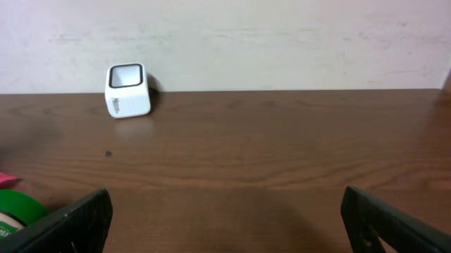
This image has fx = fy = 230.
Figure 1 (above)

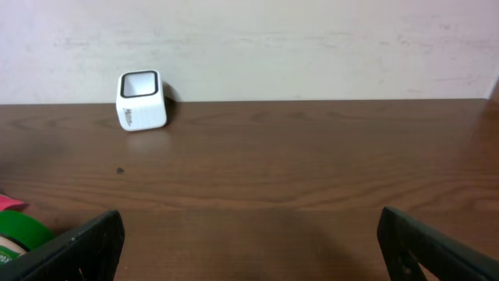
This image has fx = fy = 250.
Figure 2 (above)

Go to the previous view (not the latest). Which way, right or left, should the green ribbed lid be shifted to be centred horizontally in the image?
right
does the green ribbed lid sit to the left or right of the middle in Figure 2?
left
